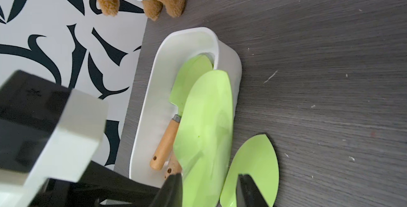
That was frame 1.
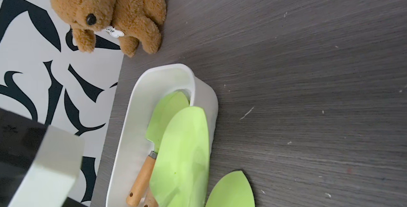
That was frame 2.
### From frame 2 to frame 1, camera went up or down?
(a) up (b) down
b

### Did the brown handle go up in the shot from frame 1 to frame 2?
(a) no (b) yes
a

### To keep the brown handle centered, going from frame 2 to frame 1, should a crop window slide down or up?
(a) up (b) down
a

